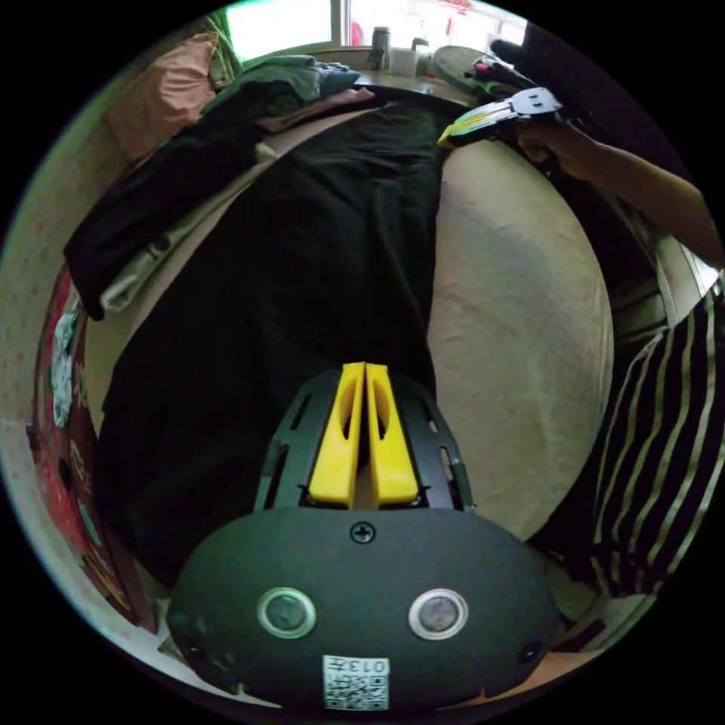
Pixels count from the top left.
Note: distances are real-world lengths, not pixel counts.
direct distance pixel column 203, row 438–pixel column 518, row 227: 0.48 m
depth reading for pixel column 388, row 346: 0.18 m
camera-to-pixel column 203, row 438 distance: 0.16 m
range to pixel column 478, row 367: 0.20 m
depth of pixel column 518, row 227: 0.23 m
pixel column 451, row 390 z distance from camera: 0.19 m
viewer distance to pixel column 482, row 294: 0.21 m
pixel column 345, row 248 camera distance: 0.19 m
